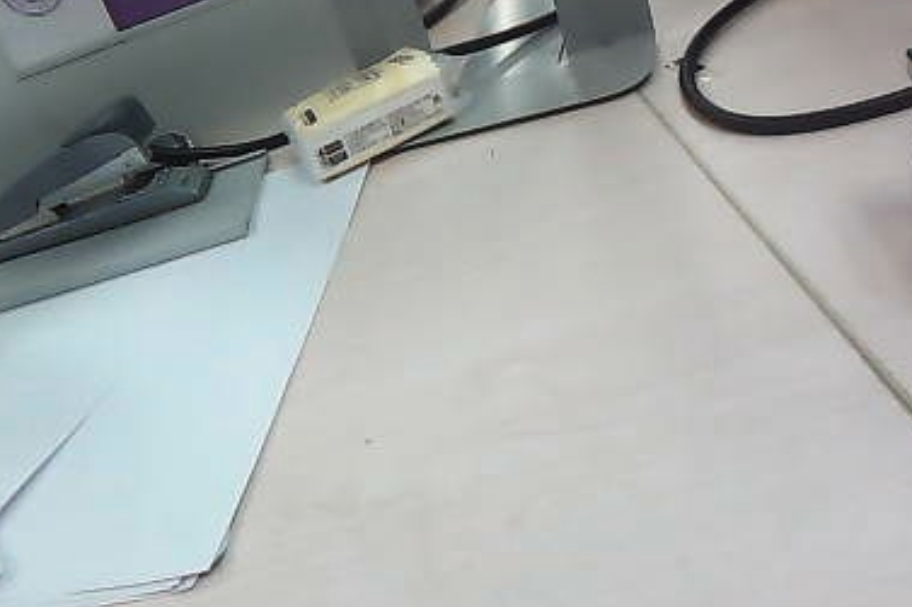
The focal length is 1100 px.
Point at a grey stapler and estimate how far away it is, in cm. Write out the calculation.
Pixel: (97, 185)
Endpoints: (69, 137), (101, 231)
Size in the image = √((101 - 69)² + (231 - 137)²) = 99 px
Actual size ≈ 5.3 cm
Depth = focal length × actual size / size in the image = 1100 × 5.3 / 99 = 58.9 cm
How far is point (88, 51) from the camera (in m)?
0.609
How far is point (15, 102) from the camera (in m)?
0.623
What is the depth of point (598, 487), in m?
0.320
